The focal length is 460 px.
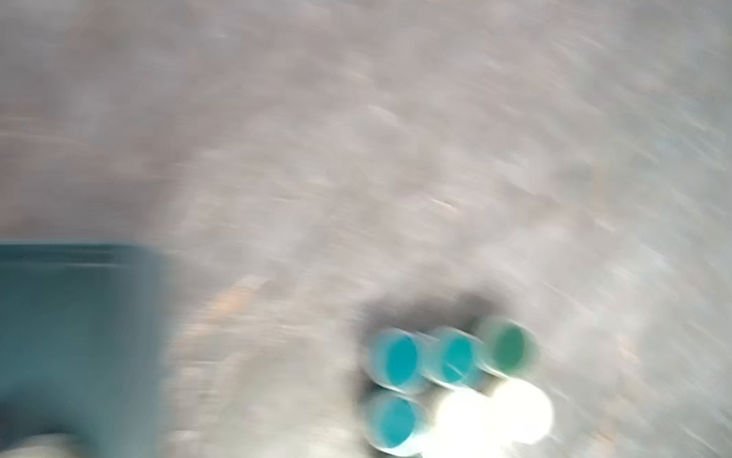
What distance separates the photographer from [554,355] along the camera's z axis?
322 millimetres

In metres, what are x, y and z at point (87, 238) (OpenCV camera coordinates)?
(-0.171, 0.006, 0.273)

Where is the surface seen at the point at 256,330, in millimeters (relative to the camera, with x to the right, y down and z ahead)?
(-70, 61, 285)

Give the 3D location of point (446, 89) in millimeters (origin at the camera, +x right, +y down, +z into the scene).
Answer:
(53, -86, 329)

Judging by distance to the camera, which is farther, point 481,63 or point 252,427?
point 481,63

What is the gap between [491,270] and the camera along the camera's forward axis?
1.051 ft

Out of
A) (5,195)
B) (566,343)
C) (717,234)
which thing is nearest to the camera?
(5,195)

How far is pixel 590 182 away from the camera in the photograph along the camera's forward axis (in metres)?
0.342

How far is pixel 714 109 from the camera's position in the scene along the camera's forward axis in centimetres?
36.8

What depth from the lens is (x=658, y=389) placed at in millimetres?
334

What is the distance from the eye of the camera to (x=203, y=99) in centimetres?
29.7

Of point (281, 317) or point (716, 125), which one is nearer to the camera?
point (281, 317)

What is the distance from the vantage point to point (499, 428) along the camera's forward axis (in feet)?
0.910

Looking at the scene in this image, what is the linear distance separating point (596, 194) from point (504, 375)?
5.62 inches

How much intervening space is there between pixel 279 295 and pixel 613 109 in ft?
0.869

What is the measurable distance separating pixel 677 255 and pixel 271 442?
0.310 m

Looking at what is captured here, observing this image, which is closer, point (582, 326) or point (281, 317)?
point (281, 317)

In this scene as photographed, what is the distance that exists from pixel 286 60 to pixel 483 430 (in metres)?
0.251

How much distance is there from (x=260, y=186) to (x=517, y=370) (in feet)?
0.628

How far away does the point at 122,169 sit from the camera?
0.282 meters

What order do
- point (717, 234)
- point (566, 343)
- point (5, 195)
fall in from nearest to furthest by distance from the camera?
point (5, 195), point (566, 343), point (717, 234)

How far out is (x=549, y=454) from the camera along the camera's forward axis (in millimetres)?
313
